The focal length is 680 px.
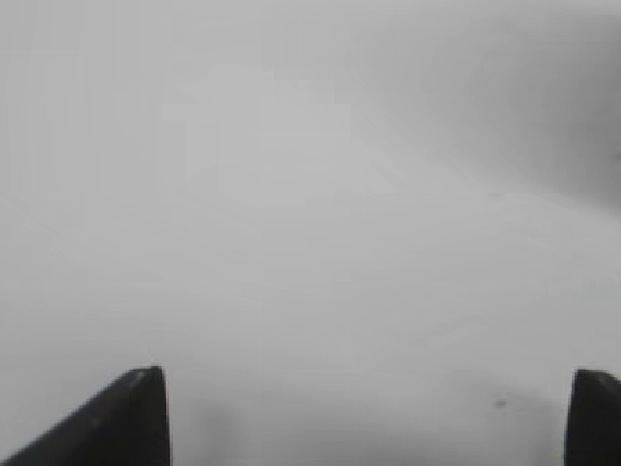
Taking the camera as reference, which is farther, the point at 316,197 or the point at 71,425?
the point at 316,197

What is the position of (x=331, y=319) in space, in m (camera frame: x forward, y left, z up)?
(0.182, -0.006, -0.023)

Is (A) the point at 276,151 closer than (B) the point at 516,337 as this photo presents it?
No

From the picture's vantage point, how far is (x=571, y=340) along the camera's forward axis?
0.538 ft

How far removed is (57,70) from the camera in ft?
0.811

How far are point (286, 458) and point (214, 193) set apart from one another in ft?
0.268

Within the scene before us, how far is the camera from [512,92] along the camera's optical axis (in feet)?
0.647

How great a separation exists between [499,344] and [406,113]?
0.248 feet

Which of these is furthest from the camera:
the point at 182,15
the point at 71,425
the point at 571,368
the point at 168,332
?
the point at 182,15

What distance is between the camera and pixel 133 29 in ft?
0.807

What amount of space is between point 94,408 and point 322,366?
0.270 feet

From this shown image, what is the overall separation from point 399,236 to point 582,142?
56mm

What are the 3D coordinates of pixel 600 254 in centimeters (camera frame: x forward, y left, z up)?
(17.0, -7.4, -0.5)

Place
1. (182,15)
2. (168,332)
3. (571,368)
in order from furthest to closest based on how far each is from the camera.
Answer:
(182,15) → (168,332) → (571,368)

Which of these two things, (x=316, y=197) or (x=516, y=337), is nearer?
(x=516, y=337)

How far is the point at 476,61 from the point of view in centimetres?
20.6

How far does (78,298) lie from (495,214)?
0.405 feet

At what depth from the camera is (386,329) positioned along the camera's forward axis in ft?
0.582

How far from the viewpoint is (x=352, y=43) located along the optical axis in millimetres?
220

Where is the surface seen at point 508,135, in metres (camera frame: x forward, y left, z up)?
(0.192, -0.056, 0.028)

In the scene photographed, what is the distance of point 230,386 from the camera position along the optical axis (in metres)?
0.182

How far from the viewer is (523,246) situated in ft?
0.581

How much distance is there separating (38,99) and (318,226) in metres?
0.116
